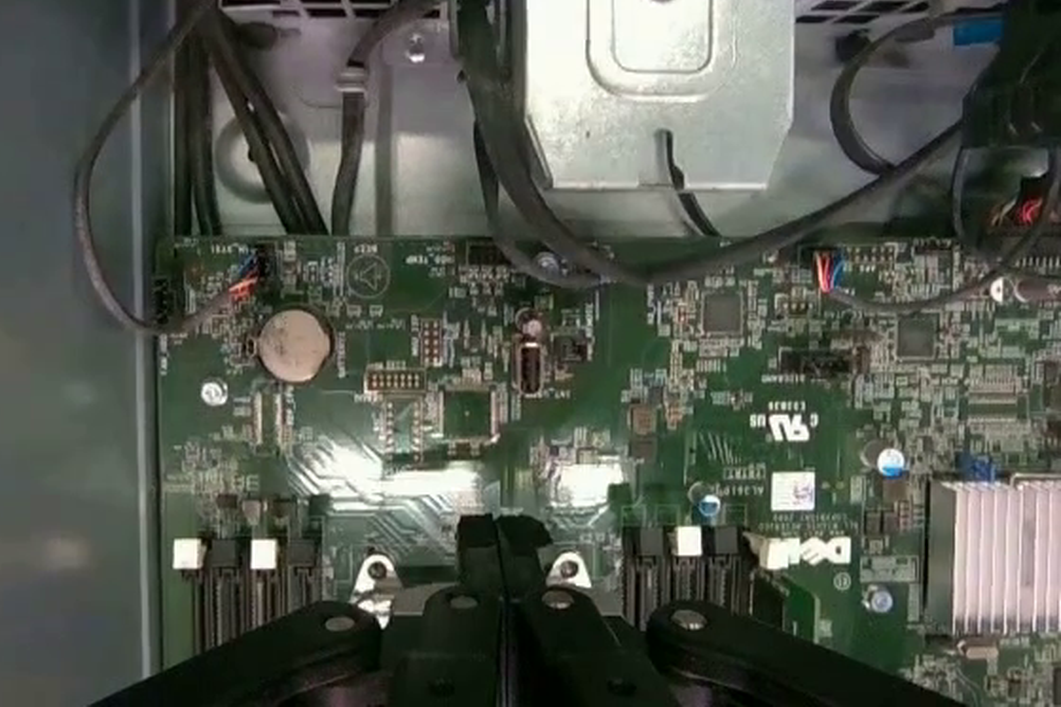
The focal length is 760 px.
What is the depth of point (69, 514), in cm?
16.7
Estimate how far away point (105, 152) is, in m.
0.185
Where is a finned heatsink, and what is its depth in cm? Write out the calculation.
Pixel: (995, 531)
Endpoints: (993, 484), (993, 632)
Apparent span = 632 - 484 = 148 px
Real span: about 4.4 cm
Distance = focal length * real span / apparent span = 760 * 4.4 / 148 = 22.6 cm
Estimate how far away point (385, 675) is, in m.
0.101
